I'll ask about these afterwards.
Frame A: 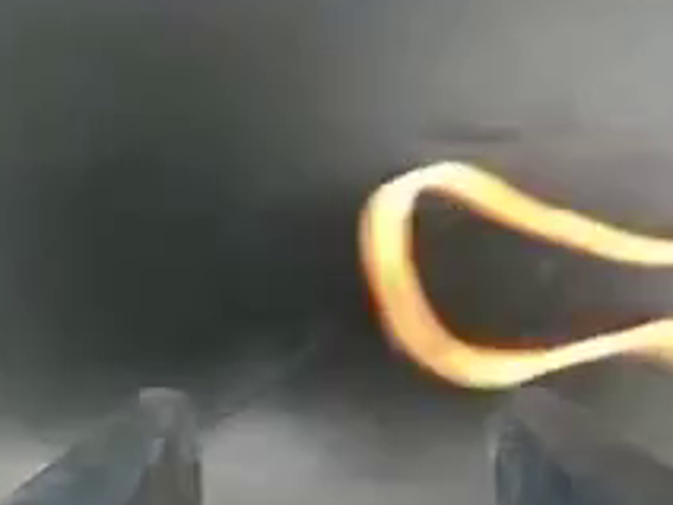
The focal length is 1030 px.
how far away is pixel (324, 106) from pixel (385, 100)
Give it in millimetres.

8 mm

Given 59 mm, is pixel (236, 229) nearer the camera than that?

nope

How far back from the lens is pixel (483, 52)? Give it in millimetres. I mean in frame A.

139 mm

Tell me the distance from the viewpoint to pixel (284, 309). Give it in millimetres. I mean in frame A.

143 mm

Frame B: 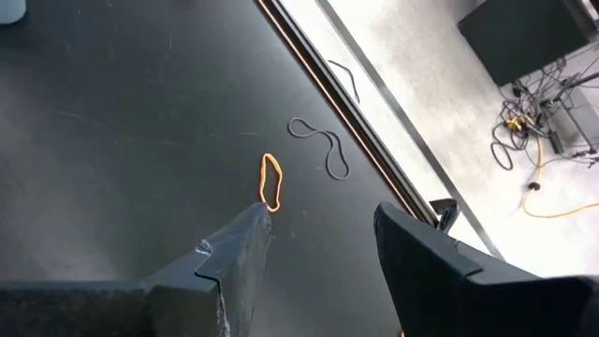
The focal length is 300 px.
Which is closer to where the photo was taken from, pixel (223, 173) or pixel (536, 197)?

pixel (223, 173)

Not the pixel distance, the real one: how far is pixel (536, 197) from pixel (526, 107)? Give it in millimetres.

760 mm

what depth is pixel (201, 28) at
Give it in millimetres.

438 mm

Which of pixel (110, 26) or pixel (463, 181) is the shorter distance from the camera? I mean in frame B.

pixel (110, 26)

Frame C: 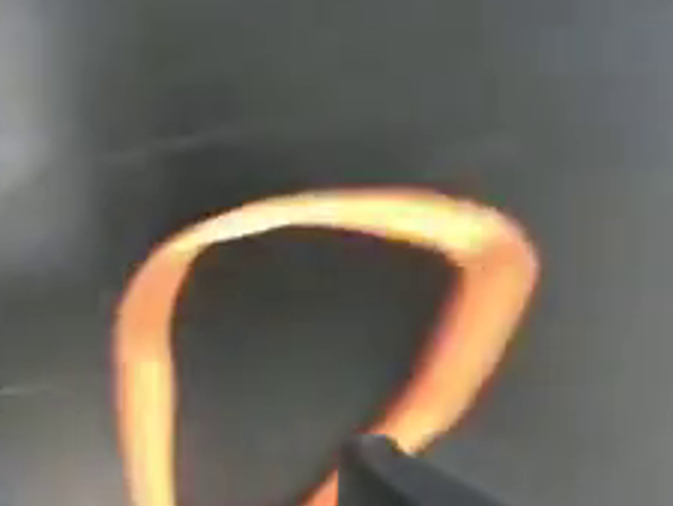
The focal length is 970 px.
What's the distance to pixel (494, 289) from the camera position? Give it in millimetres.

166 mm

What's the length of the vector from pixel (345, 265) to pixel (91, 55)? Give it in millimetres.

52 mm

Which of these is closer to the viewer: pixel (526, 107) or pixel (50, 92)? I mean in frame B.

pixel (50, 92)

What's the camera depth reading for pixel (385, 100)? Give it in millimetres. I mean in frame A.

140 mm

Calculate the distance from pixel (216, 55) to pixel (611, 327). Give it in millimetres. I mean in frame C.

77 mm

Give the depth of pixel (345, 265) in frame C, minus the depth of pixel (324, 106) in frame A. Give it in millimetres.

22 mm

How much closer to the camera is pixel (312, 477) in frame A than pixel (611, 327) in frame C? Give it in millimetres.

25 mm

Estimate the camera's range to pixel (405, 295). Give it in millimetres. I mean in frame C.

163 mm

